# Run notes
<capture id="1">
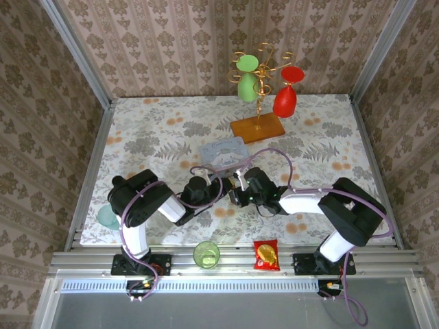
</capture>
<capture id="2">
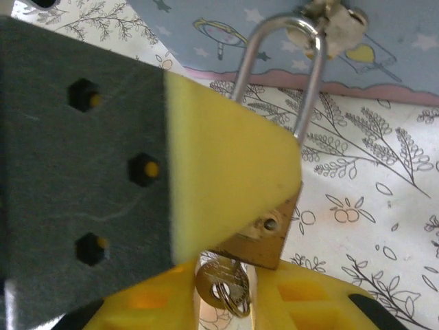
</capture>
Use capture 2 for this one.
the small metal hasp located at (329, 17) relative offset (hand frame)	3 cm to the right, 8 cm up, 2 cm forward.
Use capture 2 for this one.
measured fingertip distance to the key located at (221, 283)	1 cm.
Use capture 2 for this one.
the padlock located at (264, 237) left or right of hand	Right.
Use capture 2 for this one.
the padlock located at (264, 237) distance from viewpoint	7 cm.
